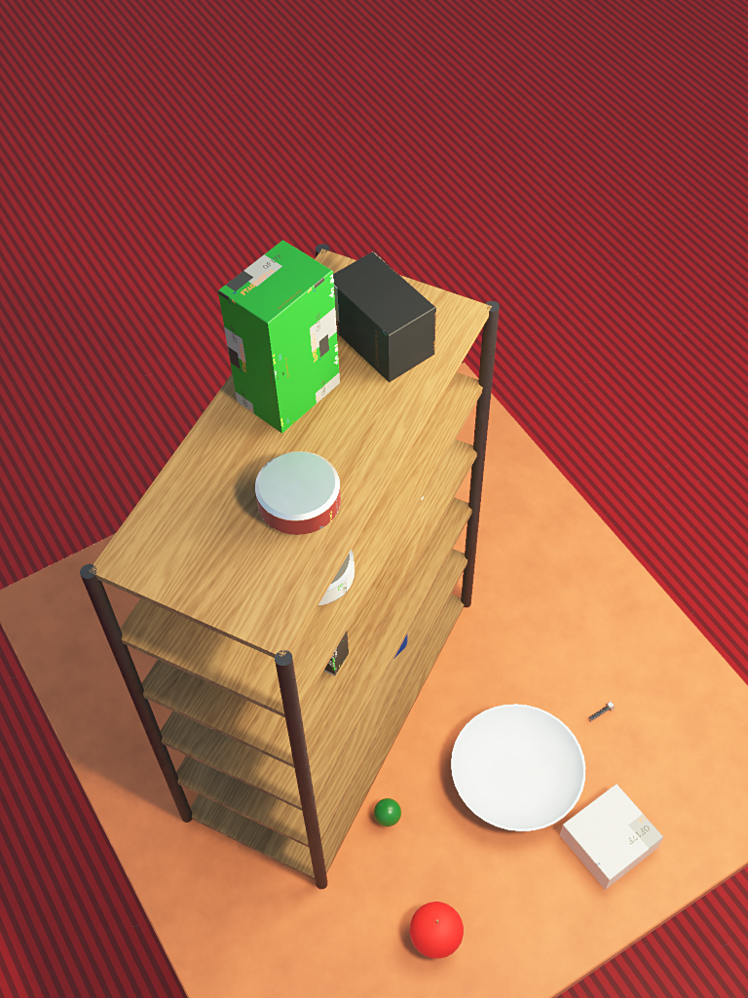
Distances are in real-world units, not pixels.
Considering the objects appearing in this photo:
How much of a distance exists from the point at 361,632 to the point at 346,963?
1.641 feet

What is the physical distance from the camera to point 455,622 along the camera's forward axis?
1936 mm

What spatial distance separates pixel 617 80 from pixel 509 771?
2.622m

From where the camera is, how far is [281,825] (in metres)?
1.610

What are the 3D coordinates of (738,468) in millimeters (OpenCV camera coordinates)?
(864, -73, 2895)

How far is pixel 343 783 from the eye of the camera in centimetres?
164.2

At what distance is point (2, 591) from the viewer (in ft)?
6.531

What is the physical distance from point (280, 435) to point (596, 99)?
9.016ft

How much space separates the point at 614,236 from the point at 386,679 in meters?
1.996

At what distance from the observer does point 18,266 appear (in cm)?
332.3

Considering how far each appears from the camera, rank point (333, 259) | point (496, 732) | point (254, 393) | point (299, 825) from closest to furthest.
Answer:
point (254, 393) → point (333, 259) → point (299, 825) → point (496, 732)

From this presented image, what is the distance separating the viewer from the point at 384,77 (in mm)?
3763

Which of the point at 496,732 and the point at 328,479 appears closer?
the point at 328,479

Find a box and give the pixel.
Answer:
(383, 317)

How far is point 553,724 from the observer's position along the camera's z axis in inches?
70.76

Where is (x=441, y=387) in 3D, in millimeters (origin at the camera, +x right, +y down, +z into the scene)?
(74, -122, 1335)

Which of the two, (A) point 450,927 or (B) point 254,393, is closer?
(B) point 254,393

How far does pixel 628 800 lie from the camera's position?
1724mm
